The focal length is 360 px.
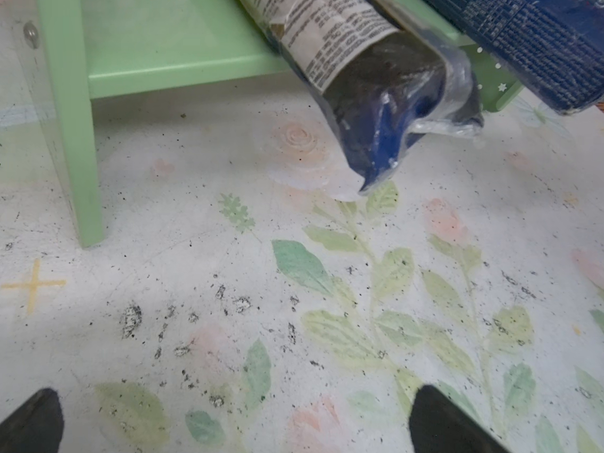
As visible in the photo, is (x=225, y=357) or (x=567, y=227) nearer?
(x=225, y=357)

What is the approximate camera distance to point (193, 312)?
0.220m

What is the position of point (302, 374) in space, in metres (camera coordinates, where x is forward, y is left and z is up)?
(0.230, 0.002, -0.085)

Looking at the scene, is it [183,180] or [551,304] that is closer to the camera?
[183,180]

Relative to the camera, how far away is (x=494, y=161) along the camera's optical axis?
0.448 m

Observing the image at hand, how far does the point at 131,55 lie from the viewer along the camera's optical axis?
13.3cm

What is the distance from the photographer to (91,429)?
0.556 ft

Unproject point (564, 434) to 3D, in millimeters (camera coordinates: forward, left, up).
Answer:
(287, -172, -130)

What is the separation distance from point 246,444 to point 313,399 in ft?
0.155

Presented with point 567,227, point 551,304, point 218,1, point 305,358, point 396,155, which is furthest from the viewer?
point 567,227

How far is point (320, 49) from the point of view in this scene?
145 mm

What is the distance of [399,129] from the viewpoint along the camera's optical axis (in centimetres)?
14.1

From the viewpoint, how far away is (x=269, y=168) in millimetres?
308

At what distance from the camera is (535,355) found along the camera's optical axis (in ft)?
1.031

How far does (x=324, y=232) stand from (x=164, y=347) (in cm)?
14.7

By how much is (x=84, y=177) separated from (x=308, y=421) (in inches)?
6.93

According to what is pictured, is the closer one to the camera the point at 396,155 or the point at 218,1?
the point at 396,155

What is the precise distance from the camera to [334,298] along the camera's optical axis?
0.879 ft

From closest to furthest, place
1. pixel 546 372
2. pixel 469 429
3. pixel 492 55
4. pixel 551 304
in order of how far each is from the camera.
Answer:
pixel 469 429 → pixel 492 55 → pixel 546 372 → pixel 551 304

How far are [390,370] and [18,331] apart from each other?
22.7 cm

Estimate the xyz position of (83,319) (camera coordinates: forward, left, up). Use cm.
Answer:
(19.1, 12.6, -5.0)

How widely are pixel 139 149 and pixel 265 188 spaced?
4.16 inches

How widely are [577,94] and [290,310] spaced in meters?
0.209
